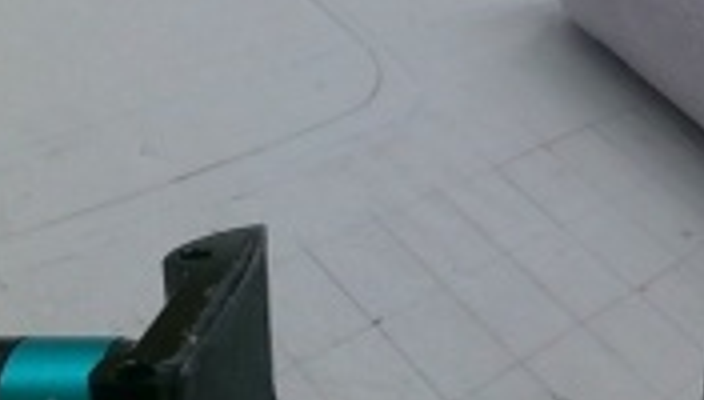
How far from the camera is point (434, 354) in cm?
17.3

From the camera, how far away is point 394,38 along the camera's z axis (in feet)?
0.851

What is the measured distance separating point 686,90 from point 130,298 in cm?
15.5

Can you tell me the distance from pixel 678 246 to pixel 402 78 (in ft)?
0.287

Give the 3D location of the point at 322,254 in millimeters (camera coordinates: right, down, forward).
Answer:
(-6, 12, 189)

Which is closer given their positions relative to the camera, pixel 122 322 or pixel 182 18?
pixel 122 322

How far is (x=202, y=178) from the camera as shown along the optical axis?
20.1 centimetres

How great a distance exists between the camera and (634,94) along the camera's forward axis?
0.846 ft

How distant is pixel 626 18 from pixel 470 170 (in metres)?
0.067

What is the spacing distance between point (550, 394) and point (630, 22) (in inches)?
4.67

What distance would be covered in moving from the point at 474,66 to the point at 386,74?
29 millimetres

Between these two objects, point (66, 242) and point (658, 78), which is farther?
point (658, 78)

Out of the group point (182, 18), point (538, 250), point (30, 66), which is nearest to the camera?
point (538, 250)

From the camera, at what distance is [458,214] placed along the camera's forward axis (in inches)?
8.10

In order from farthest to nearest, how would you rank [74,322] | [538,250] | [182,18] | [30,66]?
1. [182,18]
2. [30,66]
3. [538,250]
4. [74,322]

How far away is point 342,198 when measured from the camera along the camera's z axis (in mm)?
203

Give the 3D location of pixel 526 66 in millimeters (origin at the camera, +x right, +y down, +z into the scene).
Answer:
(52, -40, 260)

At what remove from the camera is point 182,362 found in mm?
73

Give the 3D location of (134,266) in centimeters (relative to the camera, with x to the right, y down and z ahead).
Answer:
(-4.4, 1.4, 17.8)

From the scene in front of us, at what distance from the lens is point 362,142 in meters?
0.220

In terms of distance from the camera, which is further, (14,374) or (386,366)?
(386,366)

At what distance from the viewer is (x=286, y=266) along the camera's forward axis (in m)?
0.185

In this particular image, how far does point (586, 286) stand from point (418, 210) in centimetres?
4.3
